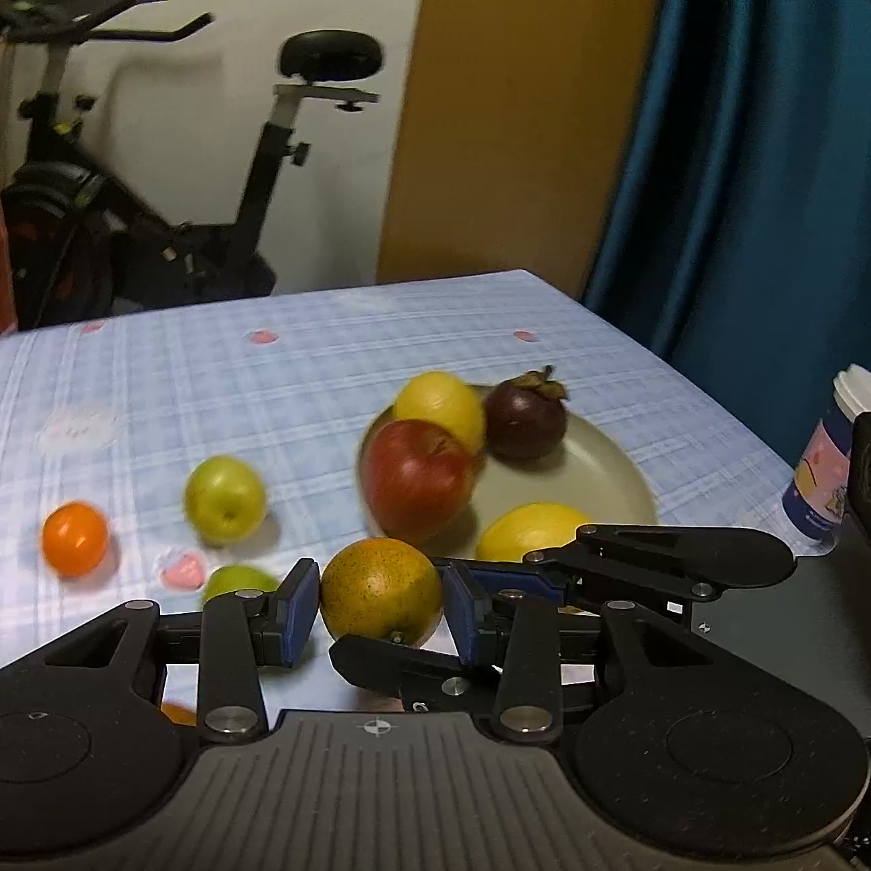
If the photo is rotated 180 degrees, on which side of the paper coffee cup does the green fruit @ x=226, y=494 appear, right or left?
Right.
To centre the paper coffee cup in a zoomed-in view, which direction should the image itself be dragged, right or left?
Left.
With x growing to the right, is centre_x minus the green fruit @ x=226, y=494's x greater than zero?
Yes.
